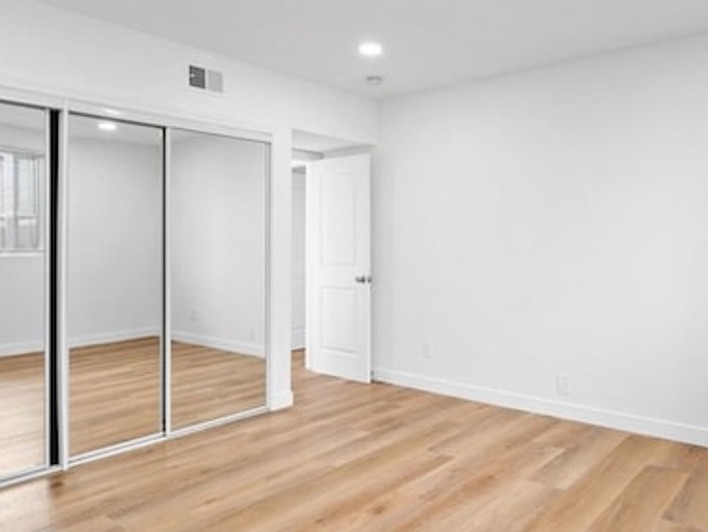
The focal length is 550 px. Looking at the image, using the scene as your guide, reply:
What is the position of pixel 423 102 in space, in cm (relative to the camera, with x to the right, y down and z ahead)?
(65, -150, 497)

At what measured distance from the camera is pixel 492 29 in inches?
135

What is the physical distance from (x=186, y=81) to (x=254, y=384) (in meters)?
2.29

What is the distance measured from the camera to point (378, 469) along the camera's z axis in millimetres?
3311

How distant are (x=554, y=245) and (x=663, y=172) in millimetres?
952

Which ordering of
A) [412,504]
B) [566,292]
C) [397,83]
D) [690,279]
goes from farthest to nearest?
[397,83] > [566,292] > [690,279] > [412,504]

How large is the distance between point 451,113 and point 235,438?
3.09 metres

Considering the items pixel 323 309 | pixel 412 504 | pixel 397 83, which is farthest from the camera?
pixel 323 309

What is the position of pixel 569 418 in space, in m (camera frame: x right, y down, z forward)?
(1.63, 1.14, 3.99)

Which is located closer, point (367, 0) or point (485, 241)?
point (367, 0)

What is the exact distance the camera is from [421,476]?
3.17m

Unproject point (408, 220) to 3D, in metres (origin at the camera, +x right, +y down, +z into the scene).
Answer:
(0.53, -0.43, 5.14)

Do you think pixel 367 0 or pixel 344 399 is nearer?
pixel 367 0

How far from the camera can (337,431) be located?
401cm

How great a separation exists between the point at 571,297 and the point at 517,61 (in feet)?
6.03

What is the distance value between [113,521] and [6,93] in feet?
7.60

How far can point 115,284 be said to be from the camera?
12.6ft

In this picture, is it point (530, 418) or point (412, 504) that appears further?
point (530, 418)

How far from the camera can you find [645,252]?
11.7 feet

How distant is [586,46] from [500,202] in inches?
53.6

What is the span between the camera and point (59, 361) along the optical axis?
3.63 meters

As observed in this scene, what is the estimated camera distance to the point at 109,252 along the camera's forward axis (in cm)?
380

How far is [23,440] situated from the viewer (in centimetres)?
355
